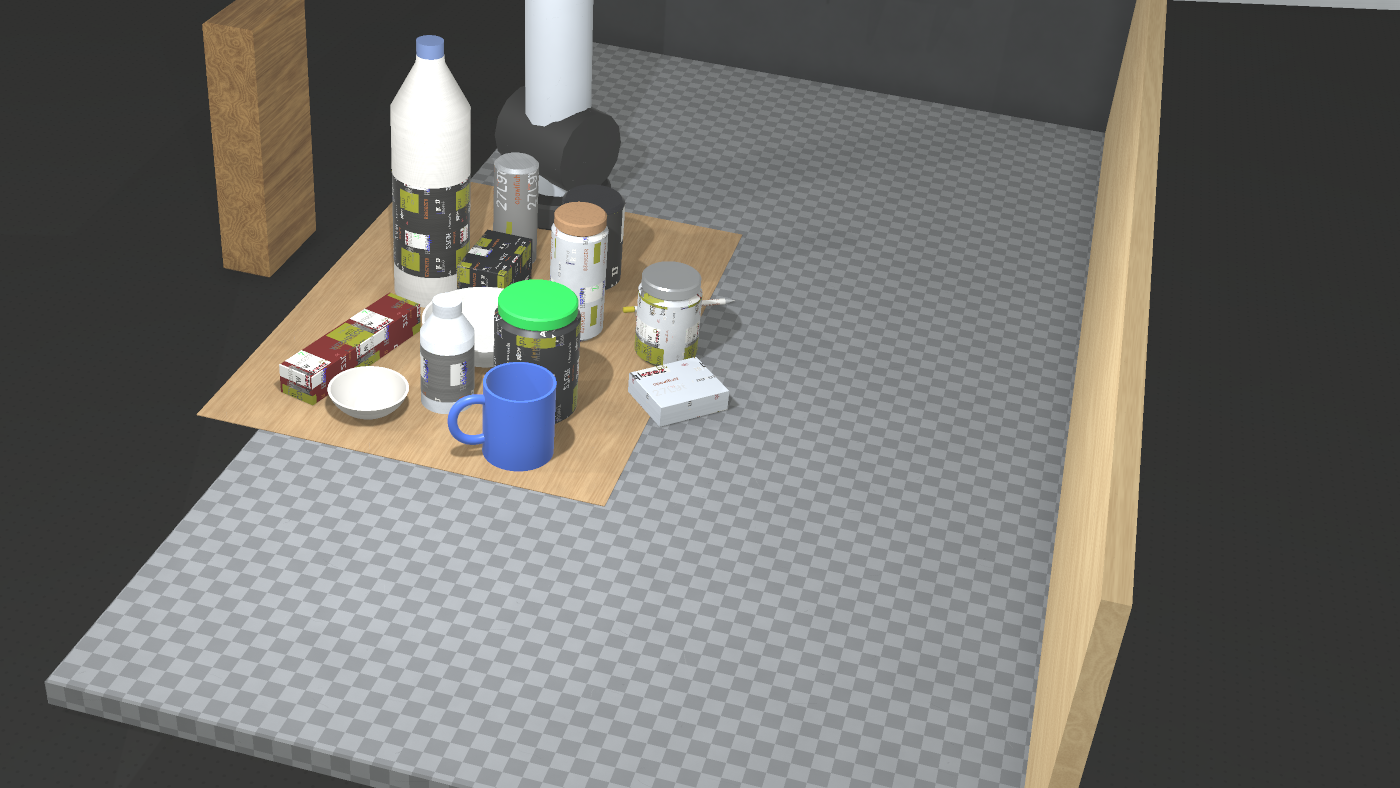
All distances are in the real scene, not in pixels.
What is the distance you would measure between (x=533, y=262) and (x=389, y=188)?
5.406ft

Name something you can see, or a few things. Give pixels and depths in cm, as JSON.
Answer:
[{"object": "jar", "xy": [541, 334], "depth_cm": 170.7}]

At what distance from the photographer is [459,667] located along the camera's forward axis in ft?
4.817

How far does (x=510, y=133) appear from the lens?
2.111 m

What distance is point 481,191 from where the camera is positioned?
2.204m

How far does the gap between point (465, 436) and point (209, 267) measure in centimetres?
175.5

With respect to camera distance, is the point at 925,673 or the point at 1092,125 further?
the point at 1092,125

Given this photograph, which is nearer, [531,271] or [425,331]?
[425,331]

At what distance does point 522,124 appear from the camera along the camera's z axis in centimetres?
209.8

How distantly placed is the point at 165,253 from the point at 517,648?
6.831 ft

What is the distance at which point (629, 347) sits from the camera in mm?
1919

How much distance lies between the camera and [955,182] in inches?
92.24

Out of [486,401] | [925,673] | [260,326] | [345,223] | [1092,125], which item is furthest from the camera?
[345,223]

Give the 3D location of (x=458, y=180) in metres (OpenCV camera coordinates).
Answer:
(-0.270, -0.239, 1.880)

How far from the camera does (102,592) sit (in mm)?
2486

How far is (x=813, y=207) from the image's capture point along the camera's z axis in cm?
224.5

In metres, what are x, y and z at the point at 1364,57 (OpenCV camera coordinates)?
(1.868, -0.946, 4.729)

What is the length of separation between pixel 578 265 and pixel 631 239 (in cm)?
28.2
